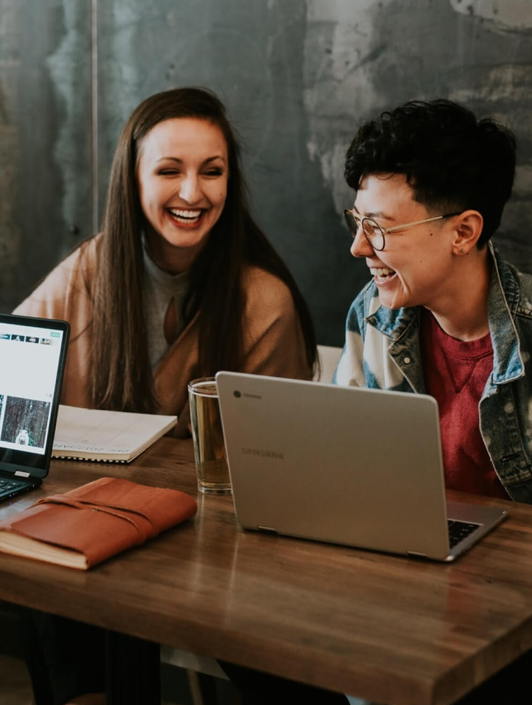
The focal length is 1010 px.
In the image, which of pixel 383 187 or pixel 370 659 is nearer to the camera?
pixel 370 659

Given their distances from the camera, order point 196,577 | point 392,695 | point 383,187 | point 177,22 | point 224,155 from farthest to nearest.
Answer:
point 177,22 → point 224,155 → point 383,187 → point 196,577 → point 392,695

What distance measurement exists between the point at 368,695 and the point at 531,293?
95 centimetres

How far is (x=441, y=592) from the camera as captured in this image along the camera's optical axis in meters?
1.19

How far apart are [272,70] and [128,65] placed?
0.46 meters

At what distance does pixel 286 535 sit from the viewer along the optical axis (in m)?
1.37

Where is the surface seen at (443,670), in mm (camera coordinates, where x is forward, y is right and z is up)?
(992, 175, -313)

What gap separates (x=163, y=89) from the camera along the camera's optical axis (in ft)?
9.25

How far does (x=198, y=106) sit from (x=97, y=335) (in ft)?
1.86

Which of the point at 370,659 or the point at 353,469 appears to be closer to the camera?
the point at 370,659

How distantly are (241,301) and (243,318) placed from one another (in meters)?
0.04

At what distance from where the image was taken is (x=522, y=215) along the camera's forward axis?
2.39m

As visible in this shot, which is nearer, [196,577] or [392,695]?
[392,695]

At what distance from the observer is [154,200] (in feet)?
7.49

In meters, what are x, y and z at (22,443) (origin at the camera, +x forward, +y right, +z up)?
(1.60, -0.39, -0.14)

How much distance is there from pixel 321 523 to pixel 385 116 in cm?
85

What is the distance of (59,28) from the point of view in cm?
296

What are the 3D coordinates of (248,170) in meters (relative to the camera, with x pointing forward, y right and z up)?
(2.74, -0.05, 0.49)

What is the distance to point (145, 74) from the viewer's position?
9.33 ft

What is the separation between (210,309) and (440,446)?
112 centimetres

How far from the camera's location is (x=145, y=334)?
2275 millimetres

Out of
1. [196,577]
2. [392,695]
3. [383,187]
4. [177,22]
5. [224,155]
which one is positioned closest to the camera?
[392,695]

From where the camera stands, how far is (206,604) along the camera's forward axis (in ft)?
3.76
